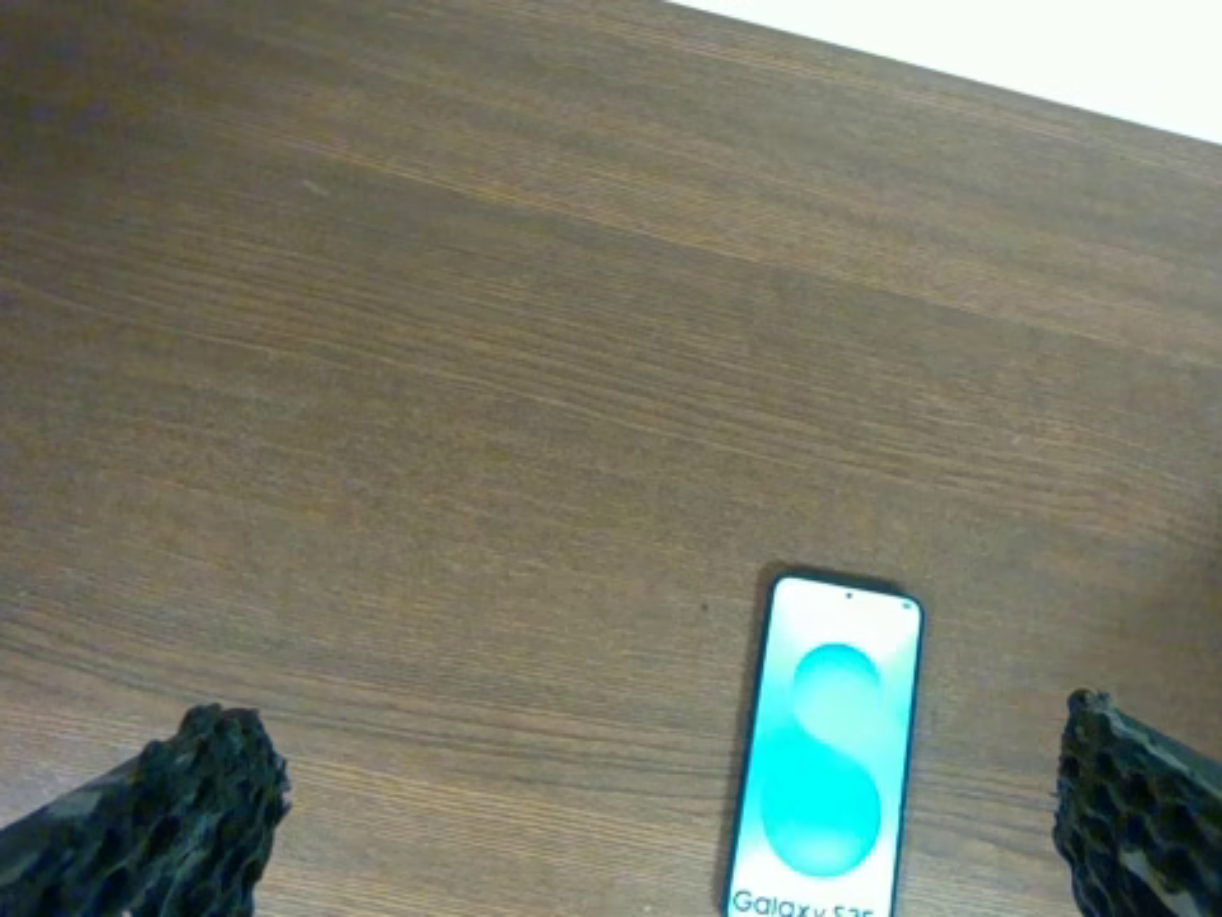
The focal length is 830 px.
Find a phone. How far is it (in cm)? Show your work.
Position in the image: (833, 709)
Opposite edges: (750, 742), (907, 757)
Span in the image = sqrt((907 - 750)^2 + (757 - 742)^2) = 158 px
Actual span ≈ 7.4 cm
Depth = focal length * actual span / span in the image = 830 * 7.4 / 158 = 38.9 cm
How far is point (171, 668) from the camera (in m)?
0.360
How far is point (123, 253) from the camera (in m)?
0.399
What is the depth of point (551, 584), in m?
0.388
